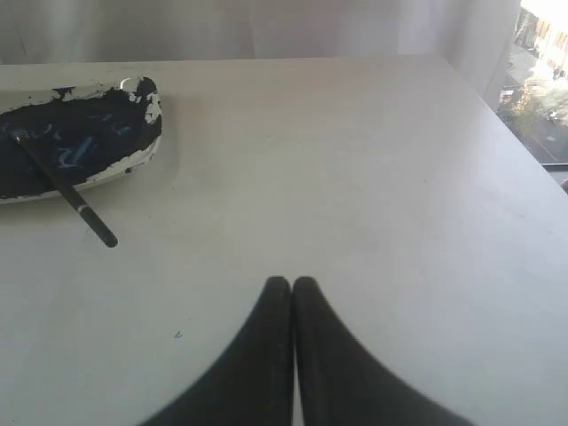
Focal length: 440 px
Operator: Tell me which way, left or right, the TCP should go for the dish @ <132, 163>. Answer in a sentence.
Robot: With respect to the fingers, the dish @ <132, 163> is located on the left.
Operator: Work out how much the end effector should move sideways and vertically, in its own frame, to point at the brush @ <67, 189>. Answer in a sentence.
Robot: The in-plane displacement from the gripper axis to the brush @ <67, 189> amounts to 19.2 centimeters to the left and 6.1 centimeters down.
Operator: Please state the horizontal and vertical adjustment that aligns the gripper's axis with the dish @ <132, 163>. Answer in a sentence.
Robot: To center the dish @ <132, 163> on the tool axis, the gripper moves 14.3 centimeters to the left and 4.7 centimeters down.
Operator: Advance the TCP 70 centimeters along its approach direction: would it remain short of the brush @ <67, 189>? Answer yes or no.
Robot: no
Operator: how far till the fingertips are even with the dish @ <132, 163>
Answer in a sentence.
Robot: The forward distance from the fingertips along the gripper's pointing direction to the dish @ <132, 163> is 30.7 centimeters.
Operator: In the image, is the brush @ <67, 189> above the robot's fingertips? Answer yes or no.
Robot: Yes.
